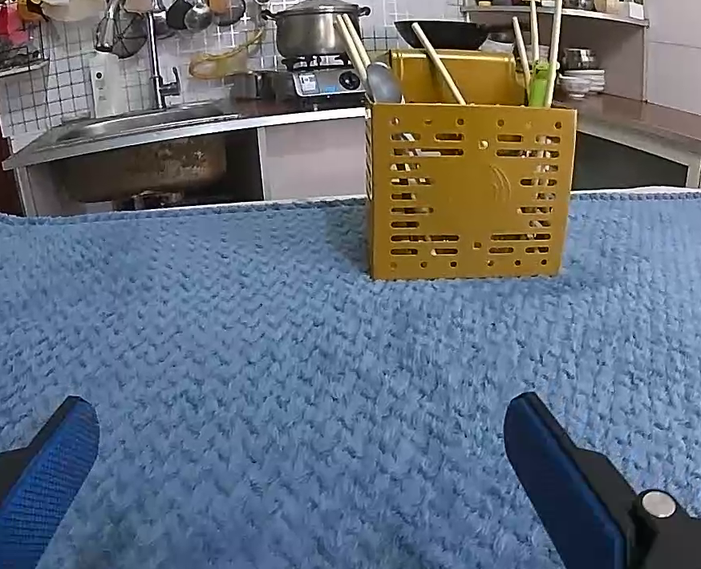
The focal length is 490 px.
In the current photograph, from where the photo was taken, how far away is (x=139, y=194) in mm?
1152

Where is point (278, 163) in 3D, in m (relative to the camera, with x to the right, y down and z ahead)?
(-0.175, -0.298, 1.190)

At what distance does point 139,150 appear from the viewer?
3.538 feet

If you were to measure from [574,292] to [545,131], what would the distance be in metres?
0.120

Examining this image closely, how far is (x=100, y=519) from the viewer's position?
0.175 metres

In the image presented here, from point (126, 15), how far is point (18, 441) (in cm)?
149.2

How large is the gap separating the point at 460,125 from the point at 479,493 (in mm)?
233

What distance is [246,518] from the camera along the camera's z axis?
184 millimetres

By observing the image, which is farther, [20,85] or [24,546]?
[20,85]

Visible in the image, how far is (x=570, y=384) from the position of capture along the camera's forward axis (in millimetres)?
255

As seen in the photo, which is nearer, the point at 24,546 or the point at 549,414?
the point at 24,546

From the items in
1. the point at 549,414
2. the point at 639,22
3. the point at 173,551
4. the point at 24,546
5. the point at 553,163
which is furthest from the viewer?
the point at 639,22

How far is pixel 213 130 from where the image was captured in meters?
1.055

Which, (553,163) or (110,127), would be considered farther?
(110,127)

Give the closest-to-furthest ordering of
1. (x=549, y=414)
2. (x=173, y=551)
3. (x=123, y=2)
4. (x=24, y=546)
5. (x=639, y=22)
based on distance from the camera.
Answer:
1. (x=24, y=546)
2. (x=549, y=414)
3. (x=173, y=551)
4. (x=123, y=2)
5. (x=639, y=22)

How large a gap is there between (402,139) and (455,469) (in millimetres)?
214

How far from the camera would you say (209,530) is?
0.581 feet

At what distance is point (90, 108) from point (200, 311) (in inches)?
57.15

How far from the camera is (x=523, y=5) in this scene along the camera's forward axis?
61.35 inches

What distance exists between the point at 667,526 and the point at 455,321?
0.833ft

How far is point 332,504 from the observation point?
192 mm

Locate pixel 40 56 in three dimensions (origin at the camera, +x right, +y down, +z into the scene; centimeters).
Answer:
(-98.3, -73.5, 124.2)

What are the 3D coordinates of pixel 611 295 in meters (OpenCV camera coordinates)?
(0.200, 0.010, 0.341)
